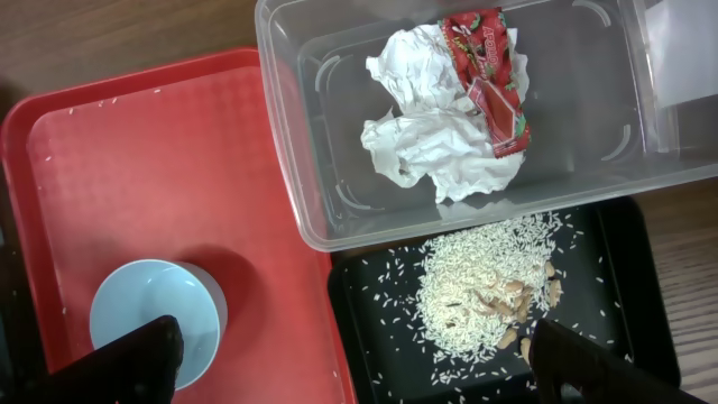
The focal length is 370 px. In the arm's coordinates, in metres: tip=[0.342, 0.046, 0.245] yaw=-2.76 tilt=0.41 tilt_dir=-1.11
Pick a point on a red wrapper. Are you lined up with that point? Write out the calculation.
Red wrapper: pixel (475, 29)
Where the gripper would land: (364, 247)
Error right in the picture ≈ 0.094 m
Error up in the picture ≈ 0.180 m
Picture right, in the arm's axes = (cos(yaw), sin(yaw)) = (cos(-2.76), sin(-2.76)) = (-0.928, -0.372)
Picture up, in the arm's axes = (-sin(yaw), cos(yaw)) = (0.372, -0.928)
Move = error right · picture right + error up · picture up = 0.094 · (-0.928, -0.372) + 0.180 · (0.372, -0.928) = (-0.020, -0.202) m
Goal = tip + move = (0.342, 0.046) + (-0.020, -0.202) = (0.322, -0.156) m
Distance to move = √((-0.020)² + (-0.202)²) = 0.203 m
Lined up (within 0.02 m)? 0.203 ≥ 0.02, so no
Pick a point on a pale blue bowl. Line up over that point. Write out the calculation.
Pale blue bowl: pixel (155, 287)
Where the gripper would land: (364, 247)
Error right in the picture ≈ -0.210 m
Error up in the picture ≈ -0.057 m
Picture right, in the arm's axes = (cos(yaw), sin(yaw)) = (cos(-2.76), sin(-2.76)) = (-0.928, -0.372)
Picture up, in the arm's axes = (-sin(yaw), cos(yaw)) = (0.372, -0.928)
Move = error right · picture right + error up · picture up = -0.210 · (-0.928, -0.372) + (-0.057) · (0.372, -0.928) = (0.174, 0.131) m
Goal = tip + move = (0.342, 0.046) + (0.174, 0.131) = (0.516, 0.177) m
Distance to move = √(0.174² + 0.131²) = 0.218 m
Lined up already (within 0.02 m)? 0.218 ≥ 0.02, so no
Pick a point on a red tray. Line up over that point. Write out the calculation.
Red tray: pixel (143, 173)
Where the gripper would land: (364, 247)
Error right in the picture ≈ -0.221 m
Error up in the picture ≈ 0.058 m
Picture right, in the arm's axes = (cos(yaw), sin(yaw)) = (cos(-2.76), sin(-2.76)) = (-0.928, -0.372)
Picture up, in the arm's axes = (-sin(yaw), cos(yaw)) = (0.372, -0.928)
Move = error right · picture right + error up · picture up = -0.221 · (-0.928, -0.372) + 0.058 · (0.372, -0.928) = (0.227, 0.028) m
Goal = tip + move = (0.342, 0.046) + (0.227, 0.028) = (0.569, 0.074) m
Distance to move = √(0.227² + 0.028²) = 0.229 m
Lined up already (within 0.02 m)? 0.229 ≥ 0.02, so no
